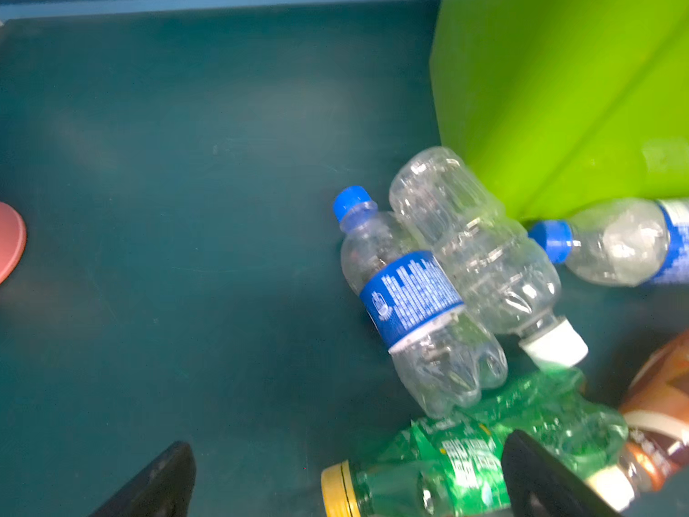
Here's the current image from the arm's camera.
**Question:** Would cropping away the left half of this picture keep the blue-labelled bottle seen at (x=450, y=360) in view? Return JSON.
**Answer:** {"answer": "yes"}

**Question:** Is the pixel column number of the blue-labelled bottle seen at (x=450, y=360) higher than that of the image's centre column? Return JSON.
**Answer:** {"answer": "yes"}

